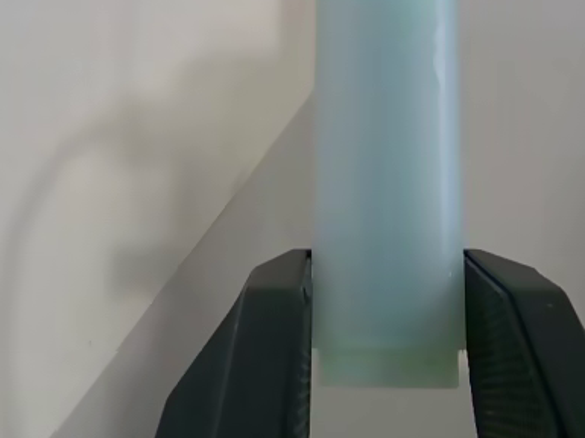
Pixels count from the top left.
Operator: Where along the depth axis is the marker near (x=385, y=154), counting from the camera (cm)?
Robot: Estimated at 9.3 cm.
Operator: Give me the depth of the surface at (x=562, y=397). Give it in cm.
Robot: The surface at (x=562, y=397) sits about 6.0 cm away.
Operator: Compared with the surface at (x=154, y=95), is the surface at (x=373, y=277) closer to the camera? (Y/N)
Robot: Y
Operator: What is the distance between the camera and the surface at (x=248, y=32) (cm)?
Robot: The camera is 21.0 cm from the surface at (x=248, y=32).
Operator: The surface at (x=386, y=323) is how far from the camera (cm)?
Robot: The depth is 9.1 cm.
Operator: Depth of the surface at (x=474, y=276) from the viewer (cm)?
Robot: That's 8.7 cm.
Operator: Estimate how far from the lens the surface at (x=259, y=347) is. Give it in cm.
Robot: 7.0 cm or so.
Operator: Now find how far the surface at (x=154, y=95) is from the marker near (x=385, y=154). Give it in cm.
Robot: I get 13.5 cm.
